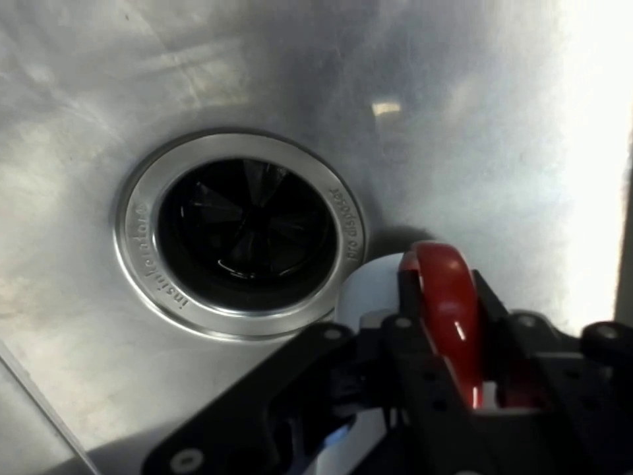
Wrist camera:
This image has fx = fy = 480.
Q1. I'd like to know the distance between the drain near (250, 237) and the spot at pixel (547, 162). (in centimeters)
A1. ~15.4 cm

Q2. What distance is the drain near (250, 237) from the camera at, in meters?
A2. ~0.267 m

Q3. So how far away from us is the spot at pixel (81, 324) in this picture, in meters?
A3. ~0.258 m

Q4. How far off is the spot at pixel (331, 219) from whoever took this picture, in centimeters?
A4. ~25.0 cm

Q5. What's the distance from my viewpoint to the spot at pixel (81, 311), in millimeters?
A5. ~254 mm

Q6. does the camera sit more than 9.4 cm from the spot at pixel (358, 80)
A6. Yep

